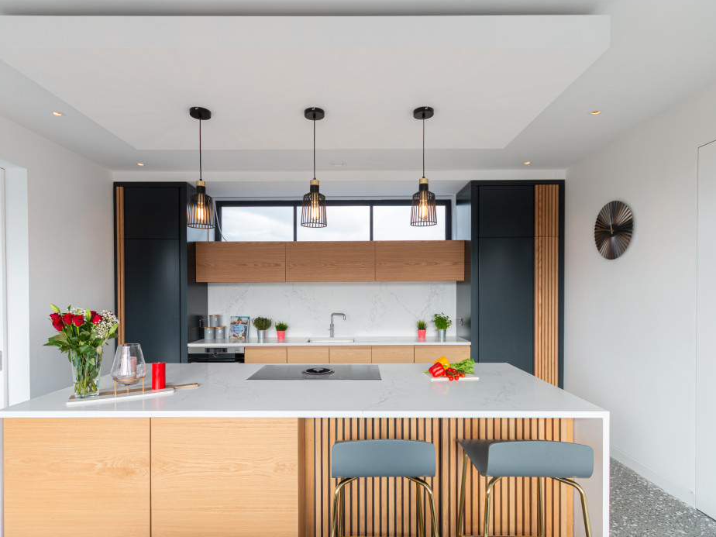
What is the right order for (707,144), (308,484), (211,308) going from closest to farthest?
(308,484) < (707,144) < (211,308)

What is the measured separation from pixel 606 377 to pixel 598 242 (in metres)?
1.14

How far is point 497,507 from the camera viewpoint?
206 centimetres

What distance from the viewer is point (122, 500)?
181cm

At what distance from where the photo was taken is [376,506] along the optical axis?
2.08 meters

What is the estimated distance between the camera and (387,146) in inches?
109

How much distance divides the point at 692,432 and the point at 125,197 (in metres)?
5.04

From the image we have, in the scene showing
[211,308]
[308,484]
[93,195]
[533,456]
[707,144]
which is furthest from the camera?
[211,308]

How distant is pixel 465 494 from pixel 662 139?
2681 millimetres

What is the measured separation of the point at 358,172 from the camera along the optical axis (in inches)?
167

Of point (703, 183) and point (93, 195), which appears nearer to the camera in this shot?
point (703, 183)

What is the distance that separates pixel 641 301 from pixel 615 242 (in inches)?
20.3

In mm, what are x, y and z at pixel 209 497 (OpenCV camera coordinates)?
(-655, 1008, 1818)

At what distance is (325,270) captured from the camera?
14.4 ft

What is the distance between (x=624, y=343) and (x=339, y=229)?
297 cm

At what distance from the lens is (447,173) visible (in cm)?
424

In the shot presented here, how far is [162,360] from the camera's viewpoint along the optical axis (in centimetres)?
425

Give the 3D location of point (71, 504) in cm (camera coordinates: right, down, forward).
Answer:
(-125, 103, 179)

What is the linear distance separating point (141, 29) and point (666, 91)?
9.43 feet

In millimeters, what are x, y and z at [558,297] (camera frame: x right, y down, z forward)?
(2007, 289, 4198)

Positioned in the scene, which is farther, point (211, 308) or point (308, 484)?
point (211, 308)

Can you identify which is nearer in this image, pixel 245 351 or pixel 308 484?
pixel 308 484

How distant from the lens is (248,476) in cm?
182
